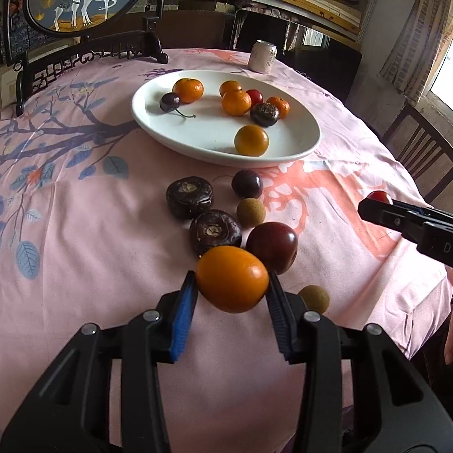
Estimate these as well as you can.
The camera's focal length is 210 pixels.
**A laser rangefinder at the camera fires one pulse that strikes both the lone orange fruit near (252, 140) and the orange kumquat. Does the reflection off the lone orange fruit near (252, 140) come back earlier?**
no

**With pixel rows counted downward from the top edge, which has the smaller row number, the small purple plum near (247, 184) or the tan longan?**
the small purple plum

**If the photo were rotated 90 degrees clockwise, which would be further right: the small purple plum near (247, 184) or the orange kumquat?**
the small purple plum

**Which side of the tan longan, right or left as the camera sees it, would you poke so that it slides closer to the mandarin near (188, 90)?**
right

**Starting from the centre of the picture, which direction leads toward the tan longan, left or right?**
right

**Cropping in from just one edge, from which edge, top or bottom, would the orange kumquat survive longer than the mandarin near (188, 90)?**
top

